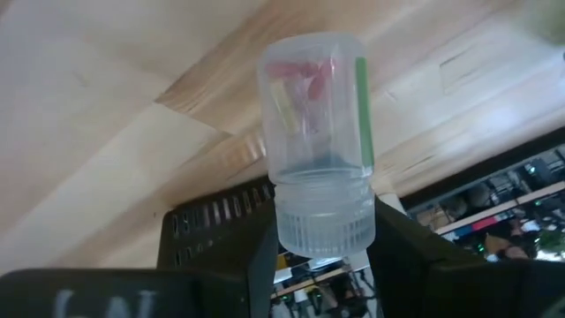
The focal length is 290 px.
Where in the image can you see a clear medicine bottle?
(313, 105)

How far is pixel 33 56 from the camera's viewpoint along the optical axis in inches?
3.05

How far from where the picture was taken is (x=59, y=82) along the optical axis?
8.7 cm

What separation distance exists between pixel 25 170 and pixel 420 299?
15.5 centimetres

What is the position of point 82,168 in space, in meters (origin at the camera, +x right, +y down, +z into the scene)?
(-0.095, 0.003, 0.132)

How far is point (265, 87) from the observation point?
0.281ft

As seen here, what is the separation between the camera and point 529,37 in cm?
14.4

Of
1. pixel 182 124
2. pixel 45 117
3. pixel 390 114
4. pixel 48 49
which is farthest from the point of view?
pixel 390 114

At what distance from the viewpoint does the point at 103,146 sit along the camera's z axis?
4.81 inches

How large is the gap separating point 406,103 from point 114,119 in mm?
153

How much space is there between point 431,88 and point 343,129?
112 mm

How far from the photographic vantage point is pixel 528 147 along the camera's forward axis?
0.363m

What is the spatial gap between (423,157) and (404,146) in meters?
0.063

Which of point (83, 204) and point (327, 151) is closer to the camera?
point (327, 151)

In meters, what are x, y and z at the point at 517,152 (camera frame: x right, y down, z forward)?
(0.302, -0.012, 0.368)

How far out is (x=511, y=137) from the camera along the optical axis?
322 mm

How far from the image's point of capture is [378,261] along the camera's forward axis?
8.7 cm

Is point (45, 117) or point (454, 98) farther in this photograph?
point (454, 98)
